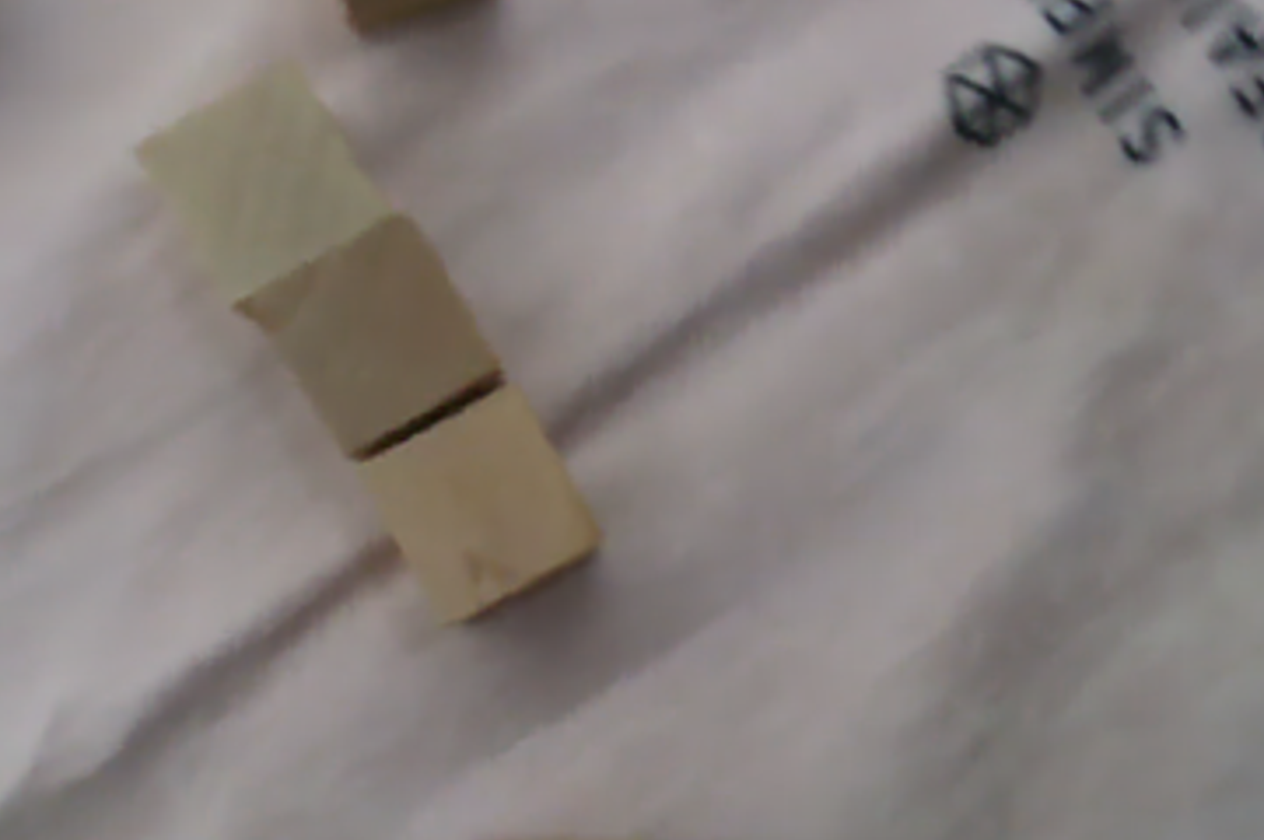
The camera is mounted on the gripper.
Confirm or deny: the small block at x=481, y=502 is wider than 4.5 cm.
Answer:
No
